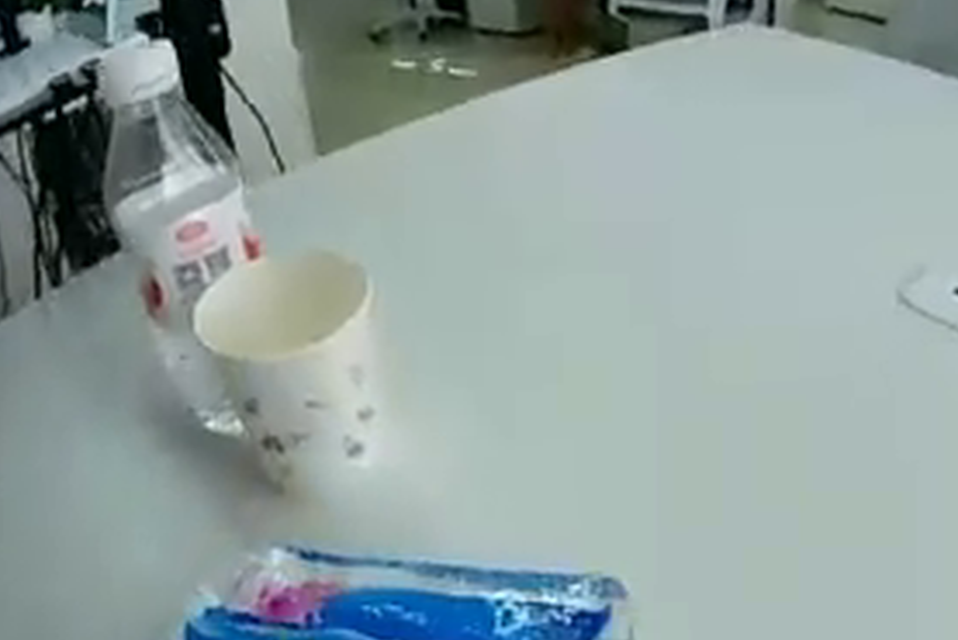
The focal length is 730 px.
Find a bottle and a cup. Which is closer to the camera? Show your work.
Bottle: at (171, 192), depth ≈ 24.7 cm
Cup: at (285, 323), depth ≈ 28.3 cm
Depths: 24.7 < 28.3
Closer: bottle
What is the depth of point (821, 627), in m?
0.224
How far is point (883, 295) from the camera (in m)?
0.368
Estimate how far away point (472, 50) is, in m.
3.620
